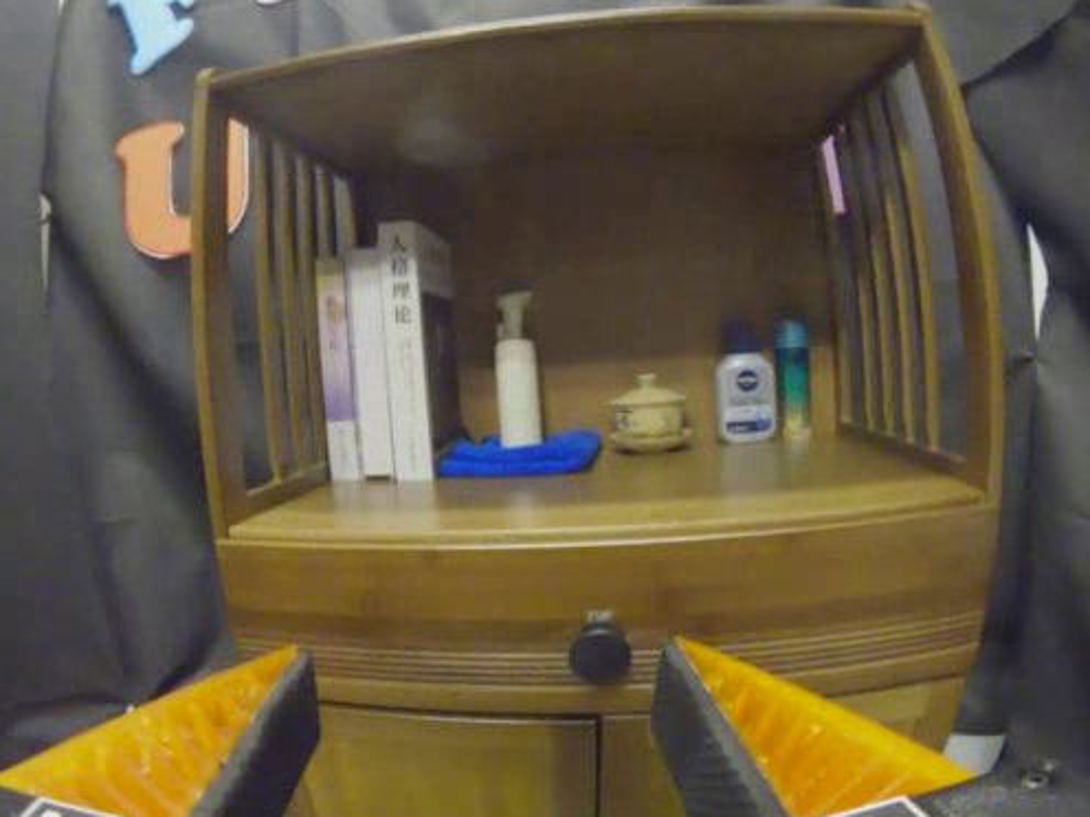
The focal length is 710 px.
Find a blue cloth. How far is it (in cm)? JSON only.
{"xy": [480, 457], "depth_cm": 80.3}
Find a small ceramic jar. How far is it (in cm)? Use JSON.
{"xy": [655, 407], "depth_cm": 86.1}
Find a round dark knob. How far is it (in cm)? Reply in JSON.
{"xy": [596, 644], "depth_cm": 42.0}
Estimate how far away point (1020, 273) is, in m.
0.857
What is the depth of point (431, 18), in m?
1.173
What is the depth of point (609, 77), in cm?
60.3
